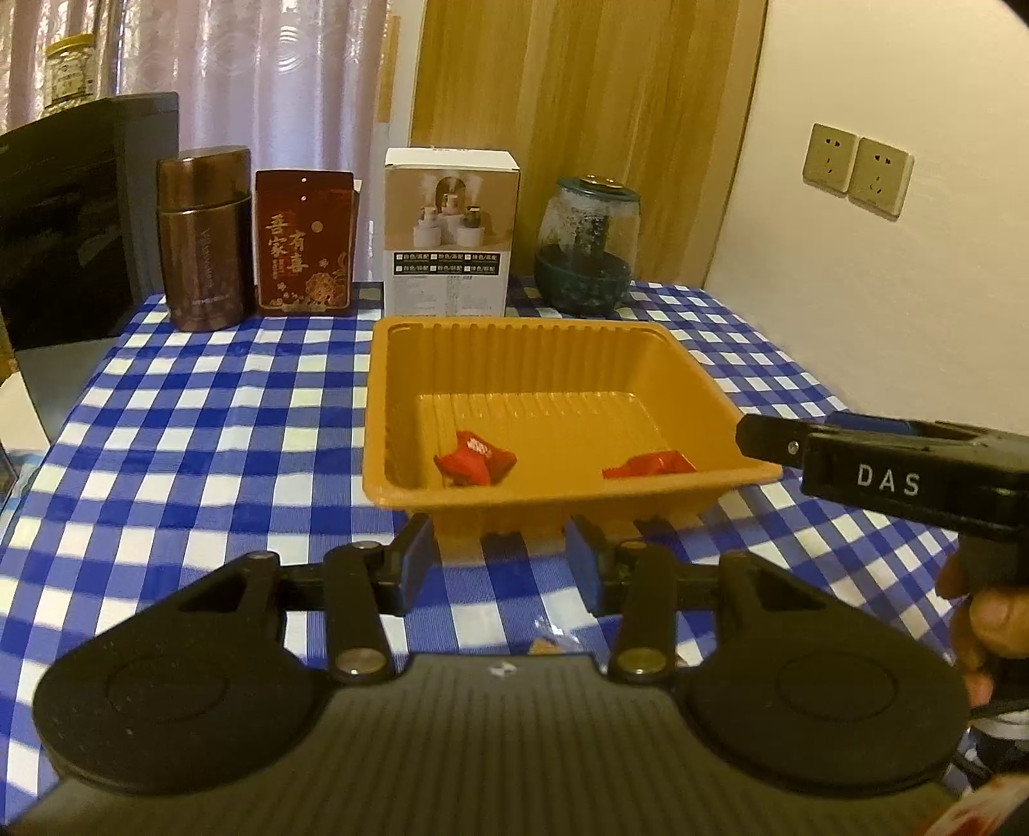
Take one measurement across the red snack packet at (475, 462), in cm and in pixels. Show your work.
True size ≈ 3.9 cm
Endpoints: (457, 446), (498, 481)
Size in the image = √((498 - 457)² + (481 - 446)²) = 54 px
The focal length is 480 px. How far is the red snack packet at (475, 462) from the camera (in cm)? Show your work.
Distance from the camera = focal length · true size / size in the image = 480 · 3.9 / 54 = 34.7 cm
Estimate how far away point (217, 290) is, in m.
0.44
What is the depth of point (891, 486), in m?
0.10
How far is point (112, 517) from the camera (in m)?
0.25
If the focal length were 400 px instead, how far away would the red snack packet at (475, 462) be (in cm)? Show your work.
Distance from the camera = focal length · true size / size in the image = 400 · 3.9 / 54 = 28.9 cm
